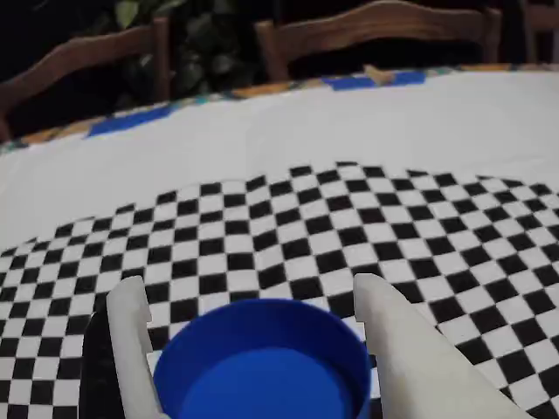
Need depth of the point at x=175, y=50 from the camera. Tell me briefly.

Around 989 millimeters.

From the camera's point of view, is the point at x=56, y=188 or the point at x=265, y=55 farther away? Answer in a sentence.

The point at x=265, y=55 is the farther one.

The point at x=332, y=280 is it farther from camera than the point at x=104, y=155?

no

